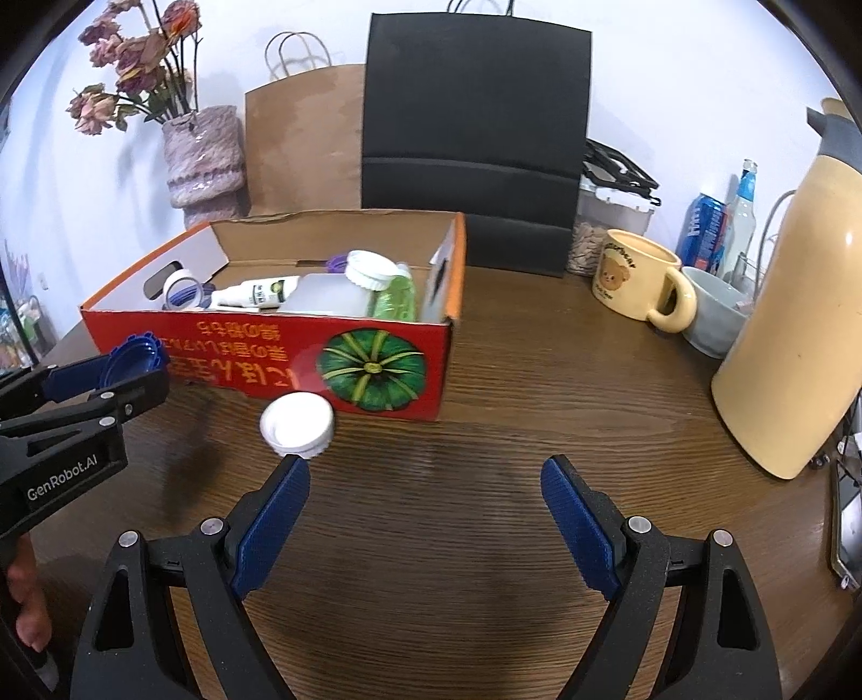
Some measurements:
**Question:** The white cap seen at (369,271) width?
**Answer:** About 3.6 centimeters, judging by the image.

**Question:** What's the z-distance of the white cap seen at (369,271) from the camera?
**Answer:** Somewhere near 23.1 centimeters.

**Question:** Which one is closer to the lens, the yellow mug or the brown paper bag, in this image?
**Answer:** the yellow mug

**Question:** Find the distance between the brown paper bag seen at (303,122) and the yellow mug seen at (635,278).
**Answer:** 44.3 centimeters

